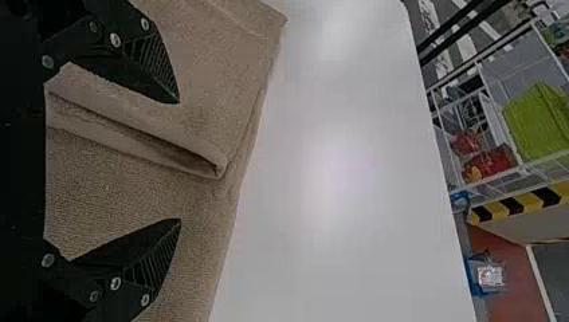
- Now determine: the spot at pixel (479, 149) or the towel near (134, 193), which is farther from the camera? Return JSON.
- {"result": "spot at pixel (479, 149)"}
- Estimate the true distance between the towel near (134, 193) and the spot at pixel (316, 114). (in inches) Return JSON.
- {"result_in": 10.2}
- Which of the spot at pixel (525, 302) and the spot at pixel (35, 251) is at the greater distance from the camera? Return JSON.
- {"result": "spot at pixel (525, 302)"}
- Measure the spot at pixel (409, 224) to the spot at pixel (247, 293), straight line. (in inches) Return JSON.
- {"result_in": 10.6}
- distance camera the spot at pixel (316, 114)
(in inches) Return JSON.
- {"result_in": 16.3}
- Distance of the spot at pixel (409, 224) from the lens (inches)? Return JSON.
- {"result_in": 16.5}
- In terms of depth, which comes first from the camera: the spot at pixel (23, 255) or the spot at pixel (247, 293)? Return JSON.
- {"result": "spot at pixel (23, 255)"}
